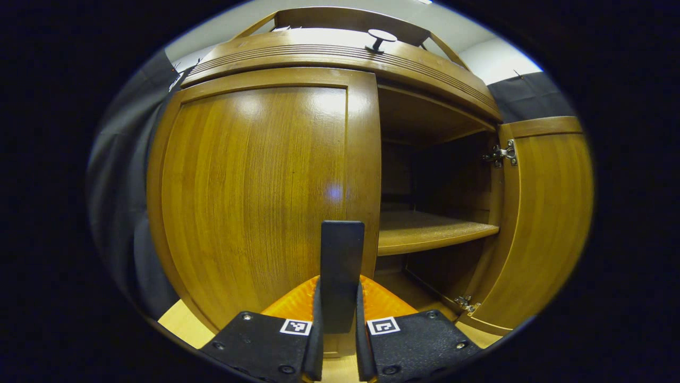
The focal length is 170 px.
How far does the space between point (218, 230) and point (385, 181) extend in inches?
18.87

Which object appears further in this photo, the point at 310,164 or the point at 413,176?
the point at 413,176

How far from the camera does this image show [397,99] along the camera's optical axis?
19.5cm

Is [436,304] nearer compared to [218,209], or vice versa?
[218,209]

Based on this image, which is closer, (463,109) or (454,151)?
(463,109)

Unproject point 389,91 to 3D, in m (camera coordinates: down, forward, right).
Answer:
(-0.150, 0.173, 0.064)

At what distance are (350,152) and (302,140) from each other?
0.148 ft

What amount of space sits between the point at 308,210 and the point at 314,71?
6.45 inches

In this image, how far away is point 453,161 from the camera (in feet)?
1.140

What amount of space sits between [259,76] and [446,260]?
1.845 ft

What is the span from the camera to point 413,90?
0.170 metres

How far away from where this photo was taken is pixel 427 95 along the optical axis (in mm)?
174

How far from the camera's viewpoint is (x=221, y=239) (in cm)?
13.0

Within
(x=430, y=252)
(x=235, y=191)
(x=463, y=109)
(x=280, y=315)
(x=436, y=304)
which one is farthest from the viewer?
(x=430, y=252)

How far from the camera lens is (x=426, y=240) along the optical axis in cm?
20.2

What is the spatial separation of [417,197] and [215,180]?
0.547 meters

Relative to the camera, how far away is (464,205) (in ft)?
1.034

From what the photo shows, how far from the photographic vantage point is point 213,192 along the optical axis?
12.7 cm

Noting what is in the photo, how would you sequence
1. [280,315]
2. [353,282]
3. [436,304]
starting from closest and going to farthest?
[280,315]
[353,282]
[436,304]

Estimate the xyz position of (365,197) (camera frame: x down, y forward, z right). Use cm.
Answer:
(0.2, 15.2, 2.4)

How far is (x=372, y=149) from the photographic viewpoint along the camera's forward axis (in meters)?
0.151

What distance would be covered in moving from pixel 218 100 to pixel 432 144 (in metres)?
0.509

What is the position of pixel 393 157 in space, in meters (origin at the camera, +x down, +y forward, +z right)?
(-0.136, 0.518, 0.178)
